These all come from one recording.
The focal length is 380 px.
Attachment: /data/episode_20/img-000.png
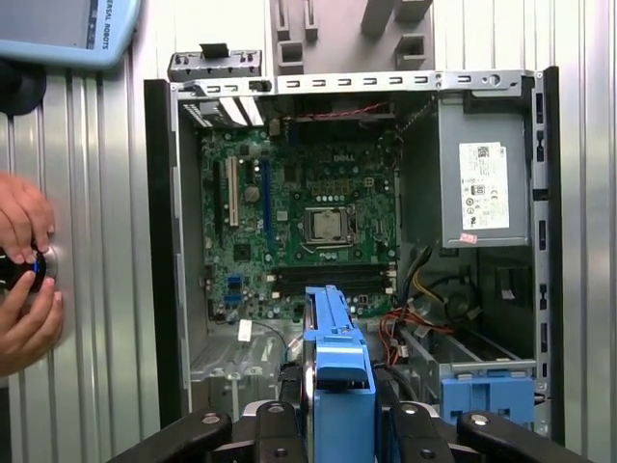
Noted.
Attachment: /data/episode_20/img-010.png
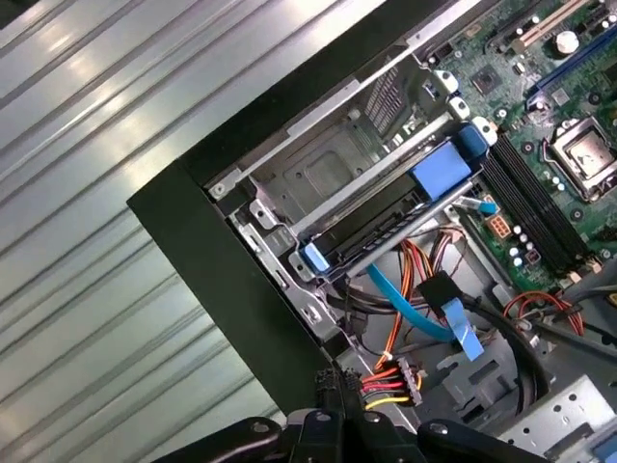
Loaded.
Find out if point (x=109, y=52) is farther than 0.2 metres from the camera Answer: Yes.
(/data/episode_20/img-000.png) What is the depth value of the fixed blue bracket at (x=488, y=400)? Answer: ~0.338 metres.
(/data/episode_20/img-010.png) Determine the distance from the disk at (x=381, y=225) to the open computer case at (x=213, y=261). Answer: ~0.093 metres.
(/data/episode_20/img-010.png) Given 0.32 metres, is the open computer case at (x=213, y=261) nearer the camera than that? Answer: Yes.
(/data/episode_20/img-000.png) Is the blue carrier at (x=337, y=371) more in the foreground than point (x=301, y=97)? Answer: Yes.
